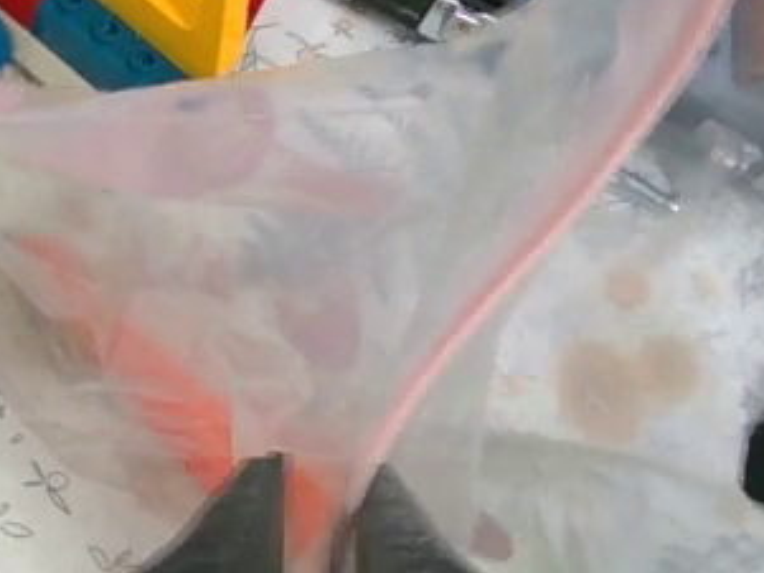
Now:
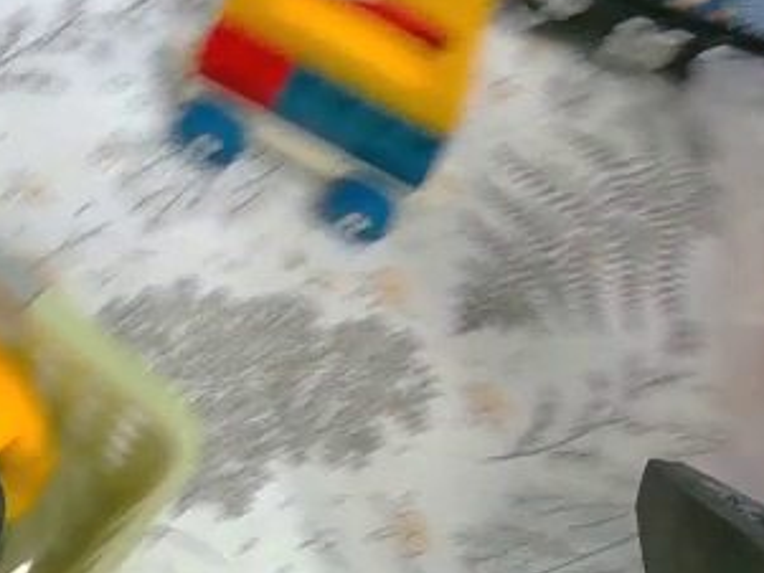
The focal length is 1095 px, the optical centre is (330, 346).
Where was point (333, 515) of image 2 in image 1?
[64, 458]
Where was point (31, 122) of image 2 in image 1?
out of view
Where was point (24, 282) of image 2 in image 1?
out of view
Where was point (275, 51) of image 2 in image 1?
out of view
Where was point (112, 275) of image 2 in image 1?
out of view
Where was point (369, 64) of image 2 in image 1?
out of view
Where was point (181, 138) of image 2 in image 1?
out of view
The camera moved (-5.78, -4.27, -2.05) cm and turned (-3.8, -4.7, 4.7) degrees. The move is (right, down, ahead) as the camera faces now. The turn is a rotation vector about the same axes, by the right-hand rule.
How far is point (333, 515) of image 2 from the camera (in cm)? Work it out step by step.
Same point in image 1: (64, 458)
Lens distortion: small
Corrected for the turn = (64, 458) rotated by (3.8, 4.7, -4.7) degrees = (165, 401)
Disparity in x = 165 - 333 = -168 px
Pixels from centre = 165 - 330 = -165 px
Depth = (focal length * move right - pixels from centre * move ahead) / disparity = (1095 * (-5.78) - (-165) * (-2.05)) / (-168) = (-6329.1 - 338.25) / (-168) = -6667.35 / (-168) = 39.7 cm
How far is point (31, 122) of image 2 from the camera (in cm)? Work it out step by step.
Same point in image 1: out of view, so can't triangulate
Depth: about 41.0 cm
